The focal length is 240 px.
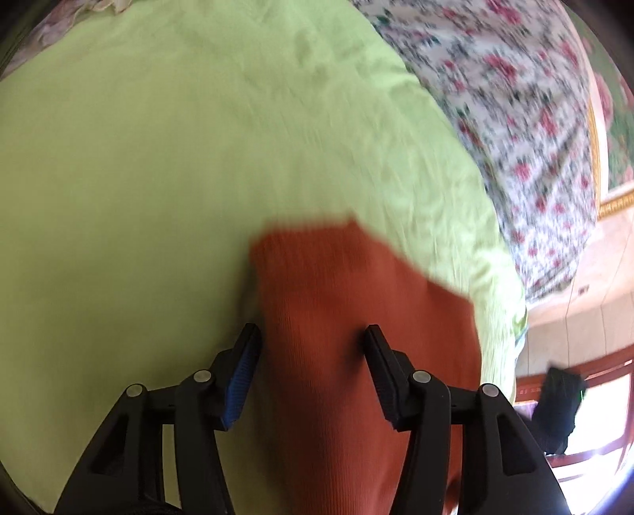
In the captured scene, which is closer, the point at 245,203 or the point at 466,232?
the point at 245,203

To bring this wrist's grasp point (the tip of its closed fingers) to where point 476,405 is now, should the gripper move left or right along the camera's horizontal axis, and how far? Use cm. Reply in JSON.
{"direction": "right", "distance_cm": 5.5}

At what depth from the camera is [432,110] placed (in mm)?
236

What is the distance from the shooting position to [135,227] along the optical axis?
8.6 cm

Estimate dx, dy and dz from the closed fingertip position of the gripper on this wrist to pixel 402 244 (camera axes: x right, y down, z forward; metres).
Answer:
(0.088, -0.056, 0.097)

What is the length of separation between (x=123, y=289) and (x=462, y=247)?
0.403 m

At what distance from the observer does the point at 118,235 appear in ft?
0.263

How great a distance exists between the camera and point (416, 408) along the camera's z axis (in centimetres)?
6.3

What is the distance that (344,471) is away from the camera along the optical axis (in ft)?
0.270

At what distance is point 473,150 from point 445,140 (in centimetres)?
7.9

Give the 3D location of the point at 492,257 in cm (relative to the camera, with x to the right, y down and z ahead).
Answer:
(35.6, -1.7, 38.8)

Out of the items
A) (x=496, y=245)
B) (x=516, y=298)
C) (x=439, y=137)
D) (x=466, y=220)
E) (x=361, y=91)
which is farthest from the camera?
(x=516, y=298)

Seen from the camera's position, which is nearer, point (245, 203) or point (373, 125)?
point (245, 203)

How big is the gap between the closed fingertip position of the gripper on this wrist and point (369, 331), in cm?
3.4

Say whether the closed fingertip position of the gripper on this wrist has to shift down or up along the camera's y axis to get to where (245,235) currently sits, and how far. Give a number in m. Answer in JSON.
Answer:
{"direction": "up", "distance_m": 0.050}

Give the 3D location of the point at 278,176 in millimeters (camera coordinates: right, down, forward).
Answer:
(-20, -55, 143)

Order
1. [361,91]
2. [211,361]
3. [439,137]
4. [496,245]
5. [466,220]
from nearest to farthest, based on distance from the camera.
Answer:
[211,361], [361,91], [439,137], [466,220], [496,245]

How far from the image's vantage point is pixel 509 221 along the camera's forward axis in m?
0.352

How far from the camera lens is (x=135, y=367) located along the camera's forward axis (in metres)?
0.075

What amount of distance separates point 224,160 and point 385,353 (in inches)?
4.92

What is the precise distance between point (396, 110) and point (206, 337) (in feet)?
0.921

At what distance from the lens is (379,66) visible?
0.196 metres

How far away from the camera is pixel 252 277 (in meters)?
0.119

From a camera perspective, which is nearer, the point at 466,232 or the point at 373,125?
the point at 373,125

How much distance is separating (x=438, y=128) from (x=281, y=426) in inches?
13.51

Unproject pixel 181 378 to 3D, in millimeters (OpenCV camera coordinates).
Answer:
(-56, 48, 86)

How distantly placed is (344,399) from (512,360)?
2.768ft
